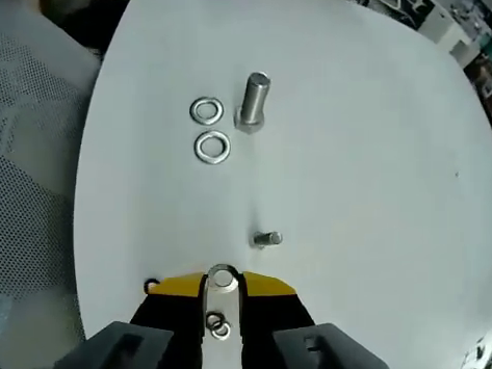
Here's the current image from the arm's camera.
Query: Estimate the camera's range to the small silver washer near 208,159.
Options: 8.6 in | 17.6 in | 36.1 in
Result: 8.6 in
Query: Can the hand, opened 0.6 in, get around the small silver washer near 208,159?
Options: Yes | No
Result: No
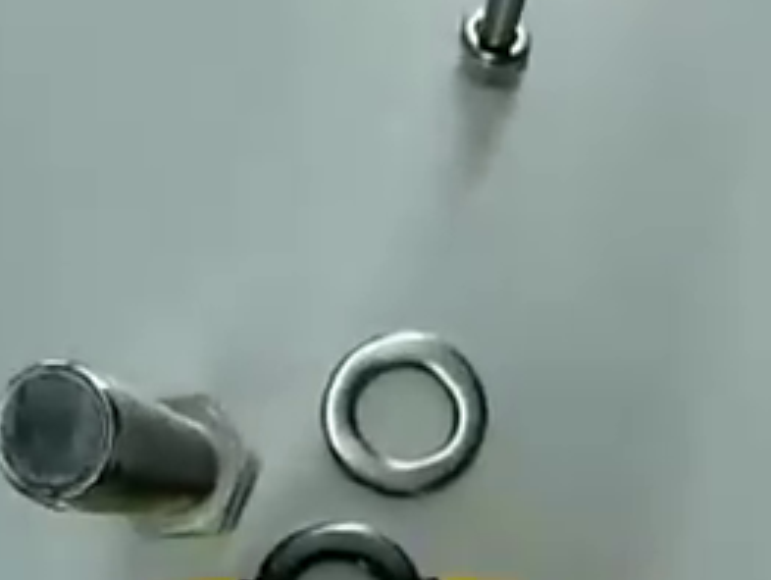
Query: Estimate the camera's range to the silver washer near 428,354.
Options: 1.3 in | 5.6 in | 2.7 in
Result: 5.6 in
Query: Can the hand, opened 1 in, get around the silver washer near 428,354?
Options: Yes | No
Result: No
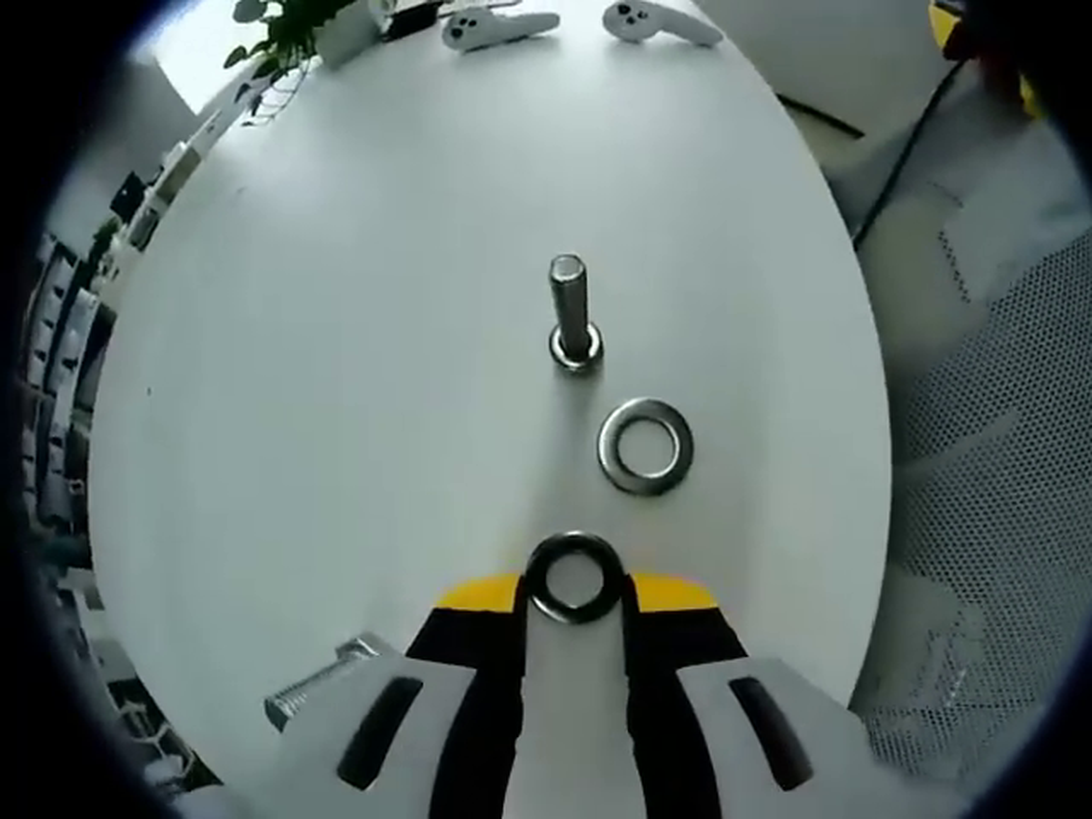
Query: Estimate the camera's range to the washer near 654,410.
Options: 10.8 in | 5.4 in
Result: 5.4 in
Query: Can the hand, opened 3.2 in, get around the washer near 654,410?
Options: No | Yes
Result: Yes
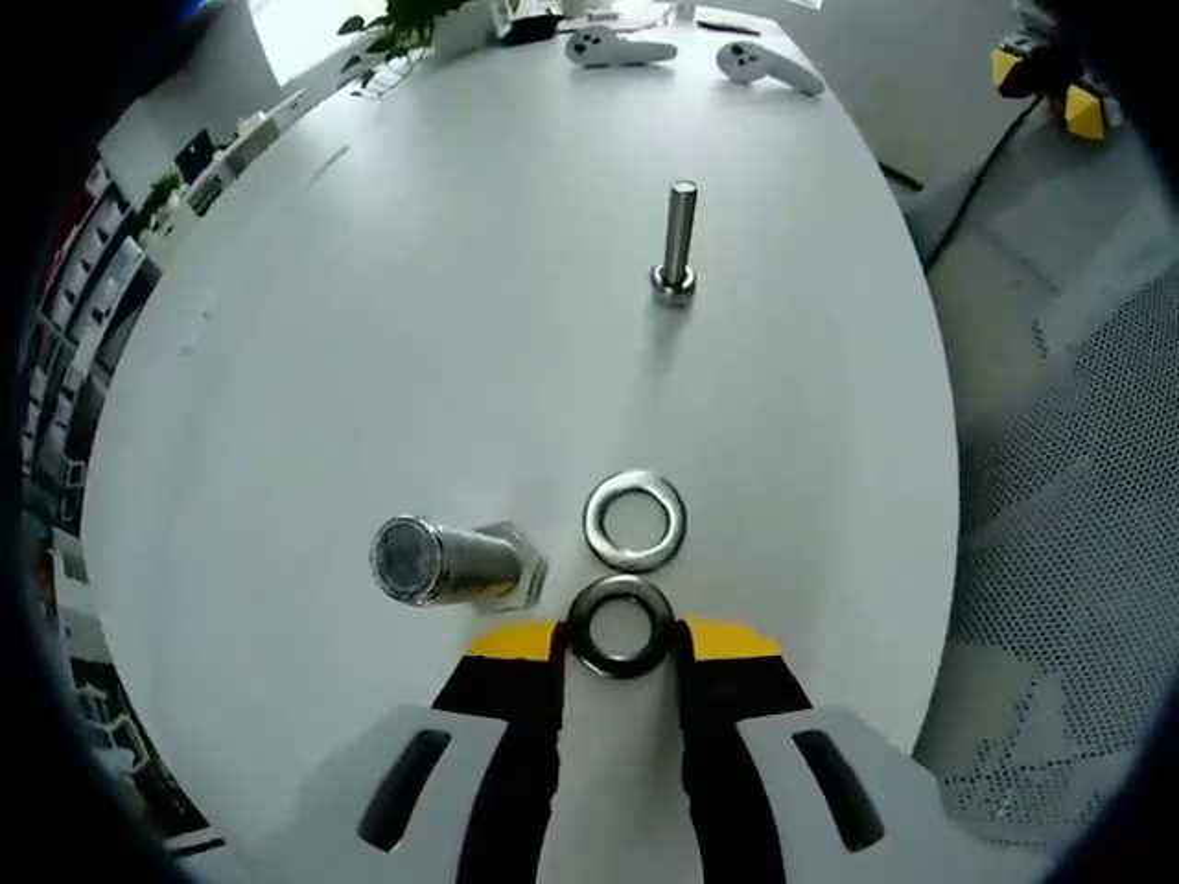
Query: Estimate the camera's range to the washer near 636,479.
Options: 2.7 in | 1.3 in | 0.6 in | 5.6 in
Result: 5.6 in
